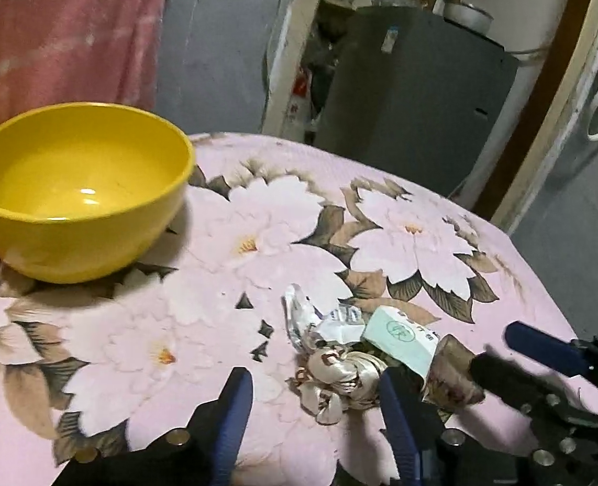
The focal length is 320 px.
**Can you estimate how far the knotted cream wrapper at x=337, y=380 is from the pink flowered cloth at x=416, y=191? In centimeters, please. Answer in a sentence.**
The distance separating the pink flowered cloth at x=416, y=191 and the knotted cream wrapper at x=337, y=380 is roughly 22 cm.

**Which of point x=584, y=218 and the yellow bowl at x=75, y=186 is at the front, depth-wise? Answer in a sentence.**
In the comparison between point x=584, y=218 and the yellow bowl at x=75, y=186, the closer to the camera is the yellow bowl at x=75, y=186.

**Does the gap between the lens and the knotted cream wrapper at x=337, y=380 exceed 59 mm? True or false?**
true

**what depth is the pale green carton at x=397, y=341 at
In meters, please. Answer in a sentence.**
The distance from the camera to the pale green carton at x=397, y=341 is 0.13 m.

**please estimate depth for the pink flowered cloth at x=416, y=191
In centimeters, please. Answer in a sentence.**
From the lens, the pink flowered cloth at x=416, y=191 is about 29 cm away.

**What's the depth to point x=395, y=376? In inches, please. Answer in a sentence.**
Point x=395, y=376 appears at a camera distance of 4 in.

